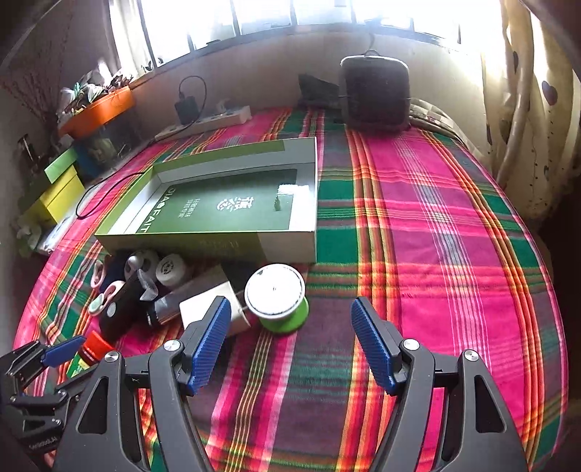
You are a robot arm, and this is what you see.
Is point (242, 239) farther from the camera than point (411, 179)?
Nope
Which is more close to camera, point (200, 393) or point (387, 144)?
Point (200, 393)
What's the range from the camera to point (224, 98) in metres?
0.49 m
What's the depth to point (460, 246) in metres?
0.15 m
